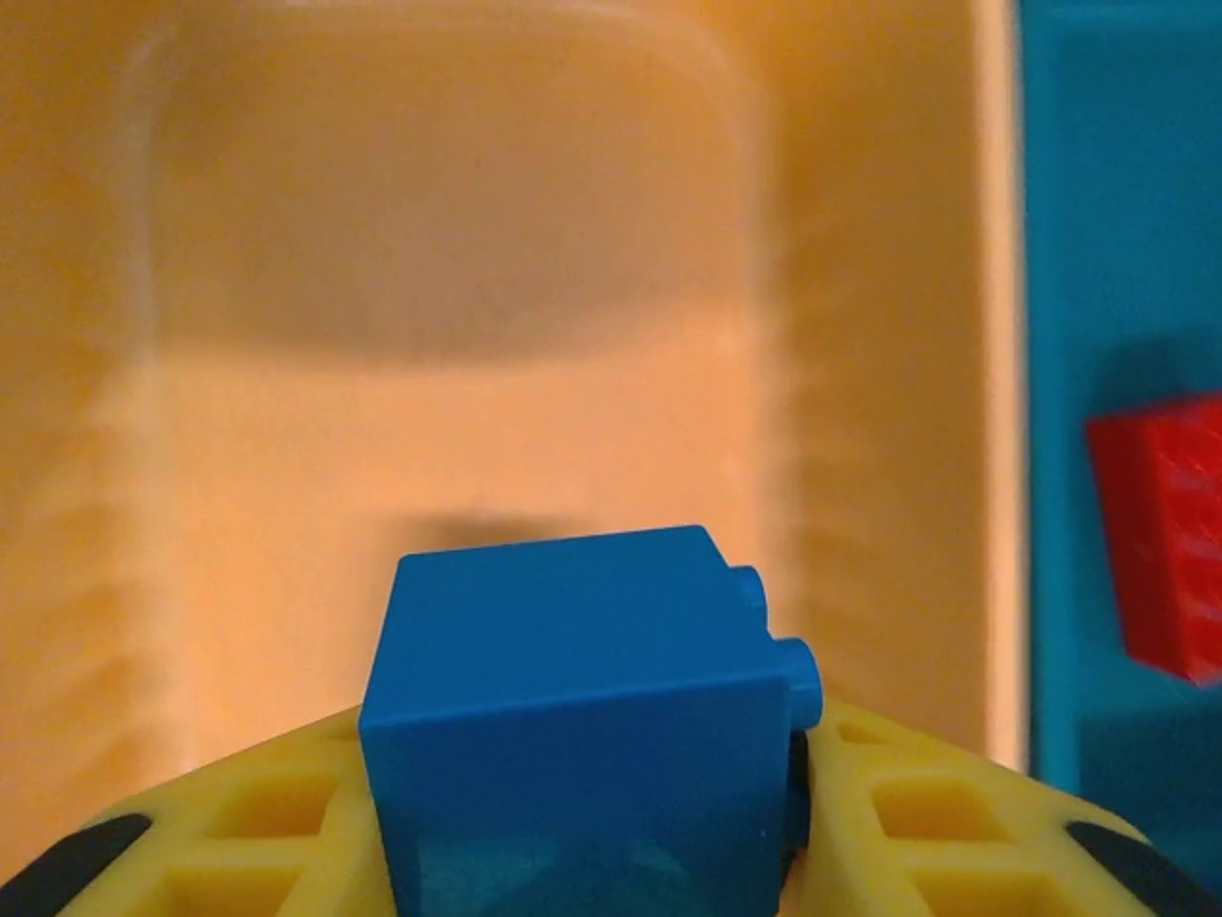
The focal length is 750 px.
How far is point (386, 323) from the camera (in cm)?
15.9
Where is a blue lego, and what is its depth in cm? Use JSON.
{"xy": [583, 711], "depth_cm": 6.3}
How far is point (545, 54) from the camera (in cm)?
15.9
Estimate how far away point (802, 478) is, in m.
0.169
